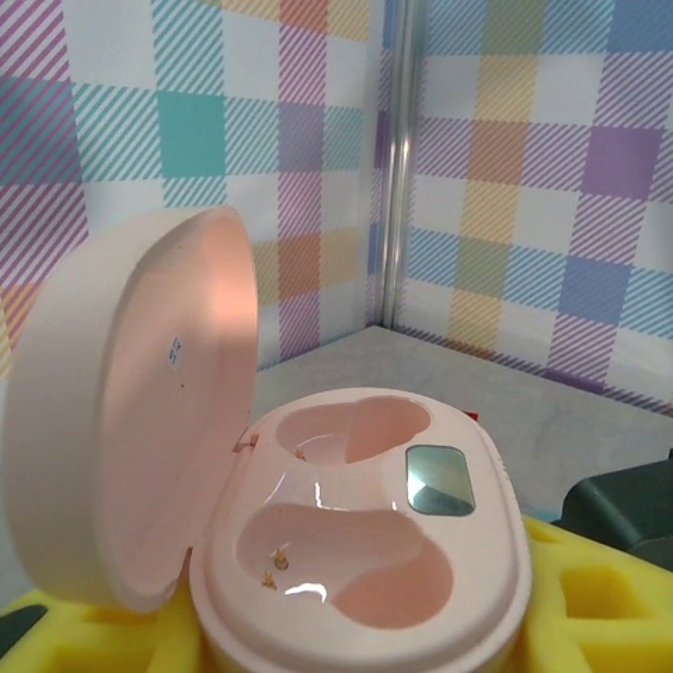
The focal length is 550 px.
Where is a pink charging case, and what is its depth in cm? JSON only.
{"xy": [344, 533], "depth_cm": 6.6}
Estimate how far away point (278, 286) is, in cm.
77.5
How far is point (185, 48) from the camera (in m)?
0.572
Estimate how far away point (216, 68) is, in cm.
60.7
